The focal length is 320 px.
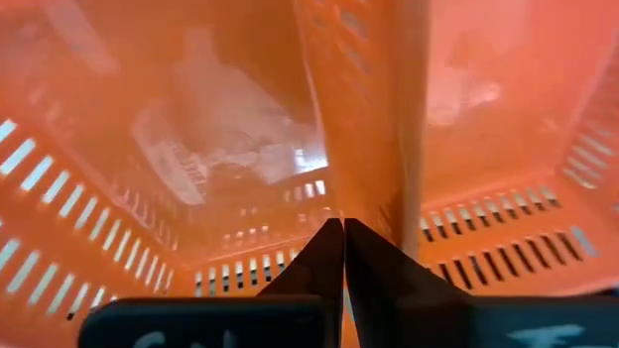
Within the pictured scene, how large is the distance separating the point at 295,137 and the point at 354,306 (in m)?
0.09

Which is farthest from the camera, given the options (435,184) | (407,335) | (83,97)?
(435,184)

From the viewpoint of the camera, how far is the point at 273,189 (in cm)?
17.0

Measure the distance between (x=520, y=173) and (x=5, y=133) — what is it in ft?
0.82

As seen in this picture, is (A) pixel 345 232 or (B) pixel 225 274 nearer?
(A) pixel 345 232

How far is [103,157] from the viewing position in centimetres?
14.6

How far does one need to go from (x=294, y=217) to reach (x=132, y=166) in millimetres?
85

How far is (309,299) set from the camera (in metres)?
0.04

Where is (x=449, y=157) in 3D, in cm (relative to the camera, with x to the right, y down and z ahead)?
(7.5, -0.9, 17.0)

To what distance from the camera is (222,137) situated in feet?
0.49

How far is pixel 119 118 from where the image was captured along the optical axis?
136 millimetres

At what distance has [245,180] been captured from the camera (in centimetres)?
16.5

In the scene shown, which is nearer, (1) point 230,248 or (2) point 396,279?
(2) point 396,279

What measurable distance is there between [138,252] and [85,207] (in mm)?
36

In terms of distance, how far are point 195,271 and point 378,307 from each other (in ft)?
0.50

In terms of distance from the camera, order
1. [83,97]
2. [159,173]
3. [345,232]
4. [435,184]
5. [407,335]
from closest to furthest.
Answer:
1. [407,335]
2. [345,232]
3. [83,97]
4. [159,173]
5. [435,184]

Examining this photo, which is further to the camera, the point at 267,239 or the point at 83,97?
the point at 267,239

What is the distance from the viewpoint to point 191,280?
7.39 inches

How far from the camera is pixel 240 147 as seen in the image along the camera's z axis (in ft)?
0.50

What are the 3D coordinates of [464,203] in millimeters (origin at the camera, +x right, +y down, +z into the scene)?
(92, 18, 189)

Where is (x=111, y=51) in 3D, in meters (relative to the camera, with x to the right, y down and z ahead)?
(-0.073, -0.046, 0.119)

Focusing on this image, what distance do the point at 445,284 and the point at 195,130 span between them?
12.0cm

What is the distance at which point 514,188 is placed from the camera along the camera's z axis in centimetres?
18.9
